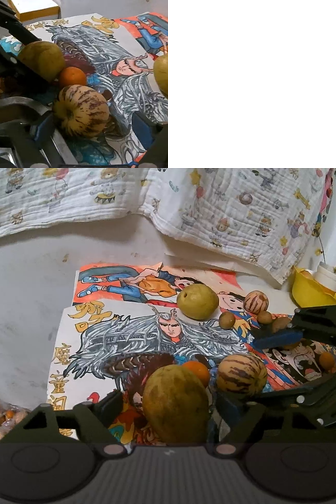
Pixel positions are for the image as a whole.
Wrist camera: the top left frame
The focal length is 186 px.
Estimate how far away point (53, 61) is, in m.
0.19
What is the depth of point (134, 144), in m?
0.18
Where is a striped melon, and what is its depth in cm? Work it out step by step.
Pixel: (80, 110)
Edge pixels: (57, 98), (105, 125)
Span in pixels = sqrt((105 - 57)^2 + (125 - 98)^2) = 55 px
True span ≈ 4.9 cm
Depth = focal length * true span / span in pixels = 186 * 4.9 / 55 = 16.6 cm
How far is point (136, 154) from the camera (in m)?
0.17
